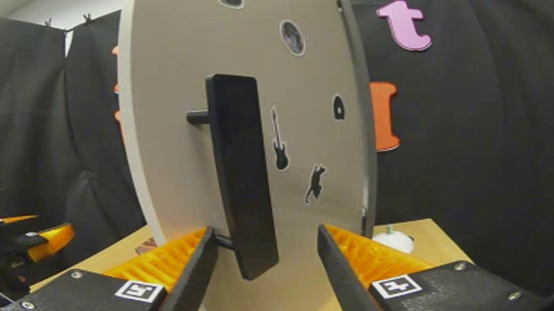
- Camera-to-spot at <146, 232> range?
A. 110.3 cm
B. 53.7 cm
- A
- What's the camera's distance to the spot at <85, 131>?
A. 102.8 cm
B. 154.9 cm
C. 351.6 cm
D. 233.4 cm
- A
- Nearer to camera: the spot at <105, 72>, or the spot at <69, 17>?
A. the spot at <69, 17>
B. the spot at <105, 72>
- B
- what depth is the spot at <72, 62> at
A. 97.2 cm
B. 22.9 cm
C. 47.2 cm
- A
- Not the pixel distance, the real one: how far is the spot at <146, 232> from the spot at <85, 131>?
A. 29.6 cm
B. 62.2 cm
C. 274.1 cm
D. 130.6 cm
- B
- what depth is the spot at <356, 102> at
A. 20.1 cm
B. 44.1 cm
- B
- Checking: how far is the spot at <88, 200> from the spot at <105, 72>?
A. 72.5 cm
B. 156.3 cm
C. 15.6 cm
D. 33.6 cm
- A
